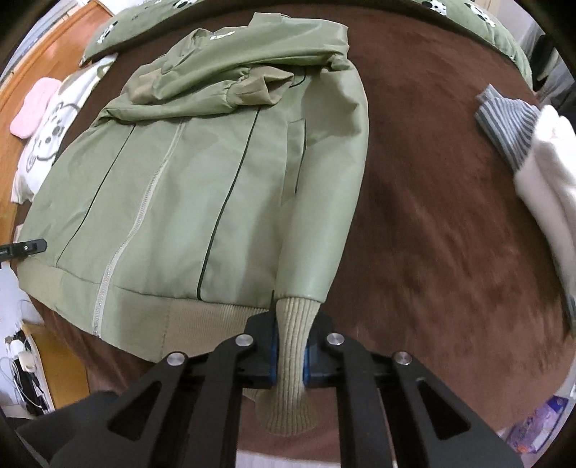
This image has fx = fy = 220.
1. If I'm looking through this camera, how far away is the bedspread seen at column 432, row 215? (in inches) No need to be exact.
The bedspread seen at column 432, row 215 has a depth from the camera of 8 inches.
2. Estimate how far from the lens the spot at pixel column 402, row 253 is. (in inches) No need to be exact.
The camera sees the spot at pixel column 402, row 253 at a depth of 8 inches.
3. Which is further off, the spot at pixel column 269, row 357 or the spot at pixel column 382, row 200?
Seen from the camera, of the spot at pixel column 269, row 357 and the spot at pixel column 382, row 200 the further one is the spot at pixel column 382, row 200.
4. Identify whichever of the spot at pixel column 193, row 131 and the spot at pixel column 456, row 331 lies farther from the camera.
Seen from the camera, of the spot at pixel column 193, row 131 and the spot at pixel column 456, row 331 the further one is the spot at pixel column 193, row 131.
5. depth of the spot at pixel column 230, row 167
(in inches) No need to be exact.
Along the camera's viewing axis, the spot at pixel column 230, row 167 is 9 inches out.
6. I need the actual distance from the spot at pixel column 193, row 131 to the bedspread seen at column 432, row 215, not the on-screen one. (in inches) No need to be exact.
Going straight from the spot at pixel column 193, row 131 to the bedspread seen at column 432, row 215 covers 13 inches.
7. Work out how far the spot at pixel column 456, row 331 is from the spot at pixel column 230, row 167. (in inches) No need to be exact.
The spot at pixel column 456, row 331 and the spot at pixel column 230, row 167 sit about 13 inches from each other.
8. What's the distance from my viewpoint to the spot at pixel column 323, row 345? (in inches) No need to be exact.
The picture puts the spot at pixel column 323, row 345 at a depth of 3 inches.
